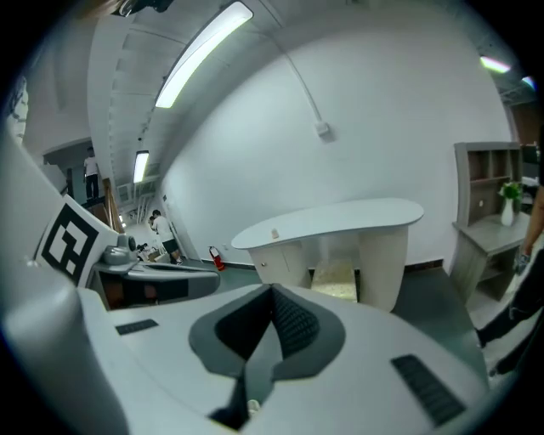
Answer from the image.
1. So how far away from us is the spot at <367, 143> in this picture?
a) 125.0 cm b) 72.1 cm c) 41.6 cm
b
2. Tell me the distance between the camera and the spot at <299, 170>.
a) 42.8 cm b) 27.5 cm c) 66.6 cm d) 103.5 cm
d
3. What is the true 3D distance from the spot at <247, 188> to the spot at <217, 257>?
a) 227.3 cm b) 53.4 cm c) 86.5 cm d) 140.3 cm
d
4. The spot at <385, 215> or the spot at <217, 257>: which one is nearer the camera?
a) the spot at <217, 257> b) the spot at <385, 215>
b
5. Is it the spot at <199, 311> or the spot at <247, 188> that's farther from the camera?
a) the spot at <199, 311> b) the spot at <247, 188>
b
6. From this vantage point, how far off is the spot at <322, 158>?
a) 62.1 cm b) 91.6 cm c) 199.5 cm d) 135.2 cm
b
